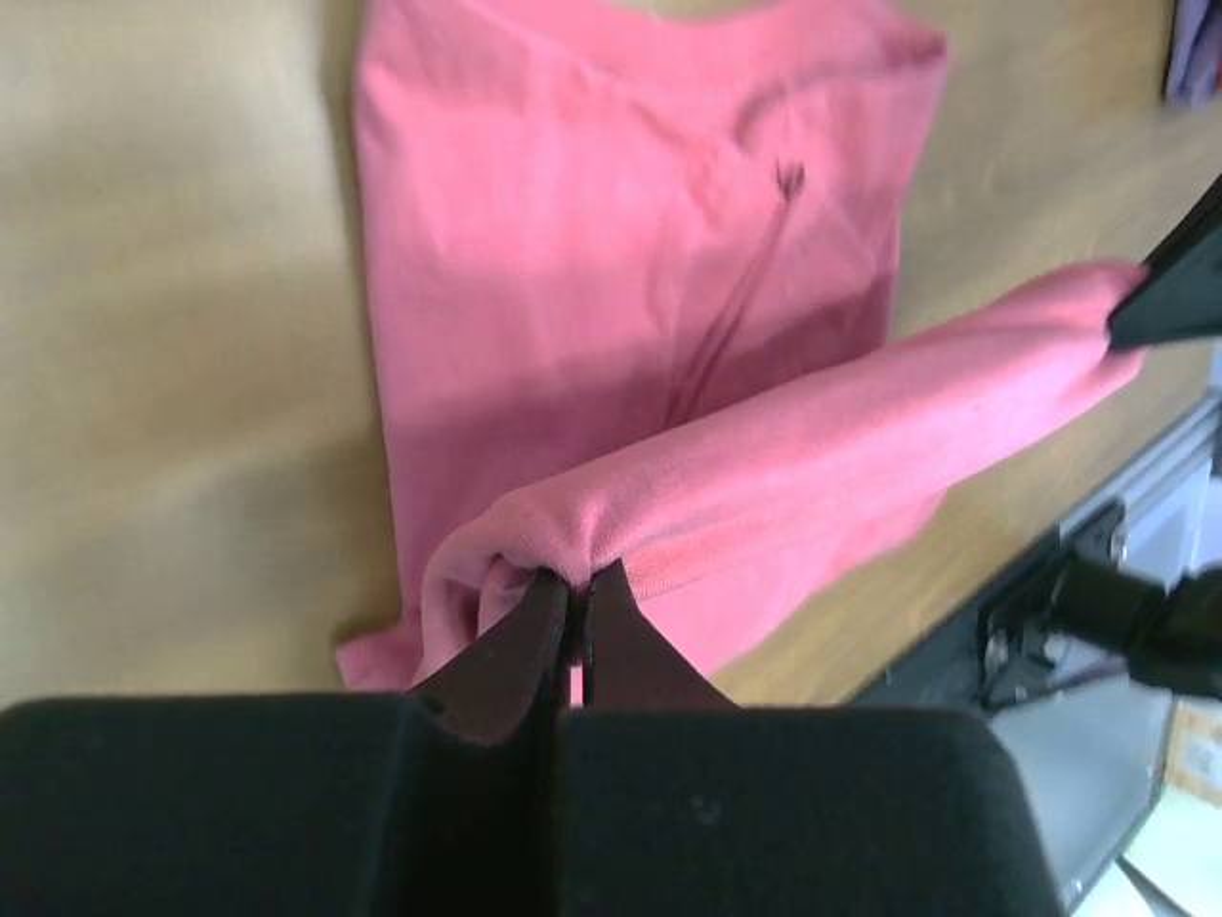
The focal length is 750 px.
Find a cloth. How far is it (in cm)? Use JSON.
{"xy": [634, 214], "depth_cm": 24.7}
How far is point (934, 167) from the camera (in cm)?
34.6
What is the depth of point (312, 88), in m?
0.189
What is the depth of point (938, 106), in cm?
33.6
